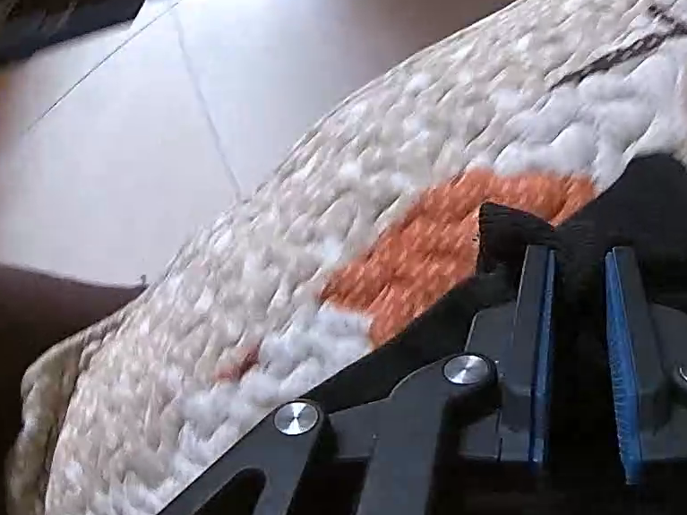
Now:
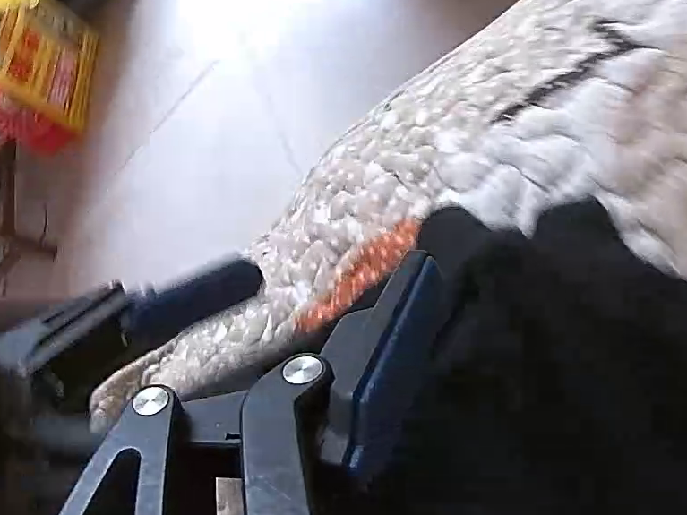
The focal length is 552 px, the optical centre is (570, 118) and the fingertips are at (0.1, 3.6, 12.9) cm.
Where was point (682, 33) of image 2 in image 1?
out of view
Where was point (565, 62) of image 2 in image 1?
[624, 38]
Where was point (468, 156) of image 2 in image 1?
[537, 113]
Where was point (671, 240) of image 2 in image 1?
out of view
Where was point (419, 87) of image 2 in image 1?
[443, 55]
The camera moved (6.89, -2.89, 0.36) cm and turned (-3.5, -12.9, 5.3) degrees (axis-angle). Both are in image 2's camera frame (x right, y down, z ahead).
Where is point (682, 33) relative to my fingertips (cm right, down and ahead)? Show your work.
Match in image 1: out of view, so can't triangulate
Depth ≈ 19.0 cm
Right of the camera = (x - centre x) × depth / focal length = (682 - 570) × 19.0 / 552 = 3.9 cm
Down from the camera = (y - centre y) × depth / focal length = (33 - 118) × 19.0 / 552 = -2.9 cm
Offset = (right, down, depth) - fingertips = (3.9, -2.9, 19.0) - (0.1, 3.6, 12.9) = (3.8, -6.5, 6.1) cm
If I closed now, would that point be between the fingertips? no
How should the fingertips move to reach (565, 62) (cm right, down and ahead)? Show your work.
Match in image 1: (624, 38)
Lens distortion: small
Without the rotation = (624, 38) rotated by (3.5, 12.9, -5.3) degrees = (746, -13)
Parallax in x = 746 - 565 = 181 px
Pixels from centre = 746 - 570 = 176 px
Depth = (focal length × move right - pixels from centre × move ahead) / parallax = (552 × 6.89 - 176 × 0.36) / 181 = (3803.28 - 63.36) / 181 = 3739.92 / 181 = 20.7 cm
Right of the camera = (x - centre x) × depth / focal length = (565 - 570) × 20.7 / 552 = -0.2 cm
Down from the camera = (y - centre y) × depth / focal length = (62 - 118) × 20.7 / 552 = -2.1 cm
Offset = (right, down, depth) - fingertips = (-0.2, -2.1, 20.7) - (0.1, 3.6, 12.9) = (-0.3, -5.7, 7.8) cm
If I closed now, would that point be between the fingertips? no
